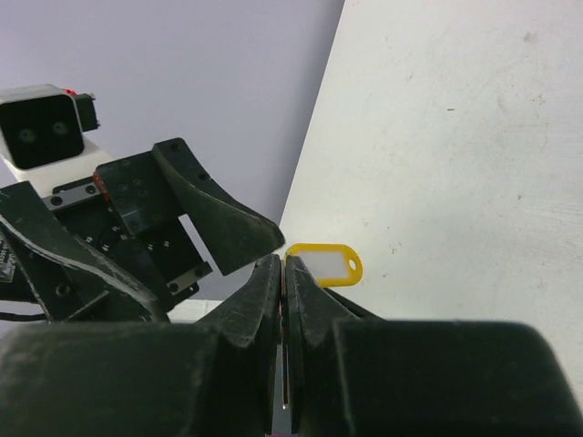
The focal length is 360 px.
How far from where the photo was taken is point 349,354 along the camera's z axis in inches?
1.46

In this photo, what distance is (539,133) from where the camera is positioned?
43.6cm

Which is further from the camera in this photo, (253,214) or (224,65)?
(224,65)

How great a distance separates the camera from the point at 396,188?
1.988 ft

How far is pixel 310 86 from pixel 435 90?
401mm

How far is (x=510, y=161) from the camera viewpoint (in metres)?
0.46

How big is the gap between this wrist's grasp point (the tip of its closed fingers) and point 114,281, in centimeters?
7.3

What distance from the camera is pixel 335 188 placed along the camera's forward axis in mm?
741

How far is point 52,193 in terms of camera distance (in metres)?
0.21

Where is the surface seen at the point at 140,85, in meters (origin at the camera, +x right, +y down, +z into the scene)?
(-0.303, -0.270, 0.726)

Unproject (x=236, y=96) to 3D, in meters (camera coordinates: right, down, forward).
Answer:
(-0.123, -0.280, 0.827)

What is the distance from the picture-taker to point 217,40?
2.574 feet

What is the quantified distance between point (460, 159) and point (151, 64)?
616 millimetres

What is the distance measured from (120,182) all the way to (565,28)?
1.779 feet

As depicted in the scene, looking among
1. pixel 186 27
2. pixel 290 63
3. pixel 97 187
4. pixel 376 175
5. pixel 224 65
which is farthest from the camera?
pixel 290 63

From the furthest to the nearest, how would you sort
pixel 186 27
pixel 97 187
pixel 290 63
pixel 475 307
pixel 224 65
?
pixel 290 63, pixel 224 65, pixel 186 27, pixel 475 307, pixel 97 187

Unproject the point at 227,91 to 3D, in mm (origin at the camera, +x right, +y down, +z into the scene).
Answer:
(-142, -287, 815)

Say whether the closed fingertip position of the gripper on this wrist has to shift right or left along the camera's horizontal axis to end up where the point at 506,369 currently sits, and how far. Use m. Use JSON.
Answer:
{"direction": "right", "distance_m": 0.022}

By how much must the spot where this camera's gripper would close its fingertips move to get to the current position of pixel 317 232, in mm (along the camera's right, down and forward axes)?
(62, 13, 609)

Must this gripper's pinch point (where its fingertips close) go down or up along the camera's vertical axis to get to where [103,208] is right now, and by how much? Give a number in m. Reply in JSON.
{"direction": "up", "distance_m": 0.025}

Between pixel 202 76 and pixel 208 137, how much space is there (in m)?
0.13

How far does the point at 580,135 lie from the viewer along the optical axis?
40.0 cm

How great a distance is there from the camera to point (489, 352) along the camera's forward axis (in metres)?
0.03

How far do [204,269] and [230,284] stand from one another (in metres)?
0.68

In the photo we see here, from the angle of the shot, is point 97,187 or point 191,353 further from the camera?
point 97,187

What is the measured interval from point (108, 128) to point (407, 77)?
583 millimetres

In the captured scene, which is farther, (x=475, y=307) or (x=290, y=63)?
(x=290, y=63)
